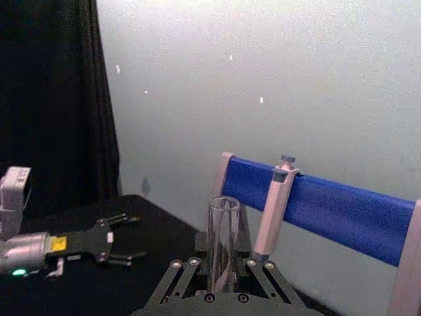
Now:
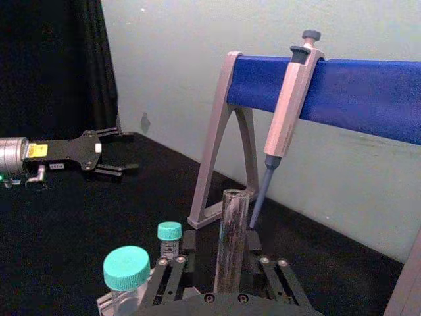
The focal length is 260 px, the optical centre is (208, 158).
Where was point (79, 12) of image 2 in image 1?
[88, 89]
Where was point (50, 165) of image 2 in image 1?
[68, 257]
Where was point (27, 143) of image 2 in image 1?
[48, 236]
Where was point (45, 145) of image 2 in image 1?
[64, 238]
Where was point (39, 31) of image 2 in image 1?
[52, 107]
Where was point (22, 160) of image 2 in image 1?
[44, 255]
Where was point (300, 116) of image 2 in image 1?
[283, 219]
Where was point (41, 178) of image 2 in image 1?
[60, 272]
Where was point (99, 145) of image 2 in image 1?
[111, 234]
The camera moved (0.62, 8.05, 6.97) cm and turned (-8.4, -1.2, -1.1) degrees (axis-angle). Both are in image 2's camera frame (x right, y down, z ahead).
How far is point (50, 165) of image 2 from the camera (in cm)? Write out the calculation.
In image 1: (68, 257)
Lens distortion: small
Corrected for the turn = (68, 257) rotated by (8.4, 1.2, 1.1) degrees = (79, 212)
Parallax in y = 212 − 165 = 47 px
Pixels from centre = 212 − 158 = 54 px
Depth = (focal length × move down − pixels from centre × move ahead) ÷ parallax = (260 × 8.05 − 54 × 6.97) ÷ 47 = (2093 − 376.38) ÷ 47 = 1716.62 ÷ 47 = 36.5 cm
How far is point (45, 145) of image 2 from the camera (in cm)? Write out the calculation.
In image 1: (64, 238)
Lens distortion: small
Corrected for the turn = (64, 238) rotated by (8.4, 1.2, 1.1) degrees = (74, 195)
Parallax in y = 195 − 145 = 50 px
Pixels from centre = 195 − 158 = 37 px
Depth = (focal length × move down − pixels from centre × move ahead) ÷ parallax = (260 × 8.05 − 37 × 6.97) ÷ 50 = (2093 − 257.89) ÷ 50 = 1835.11 ÷ 50 = 36.7 cm
